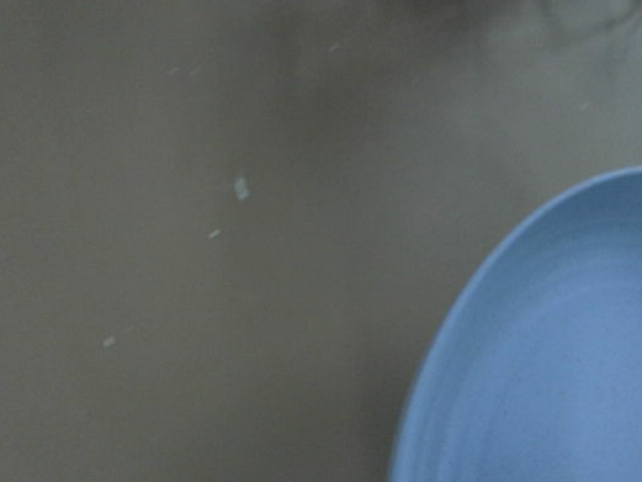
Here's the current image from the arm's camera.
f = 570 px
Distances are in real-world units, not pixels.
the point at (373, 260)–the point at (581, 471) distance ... 4 inches
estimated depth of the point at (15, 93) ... 8 inches
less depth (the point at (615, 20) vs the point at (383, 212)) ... the point at (383, 212)
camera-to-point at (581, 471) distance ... 8 inches
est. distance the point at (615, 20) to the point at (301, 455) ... 11 inches
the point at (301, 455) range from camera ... 9 inches
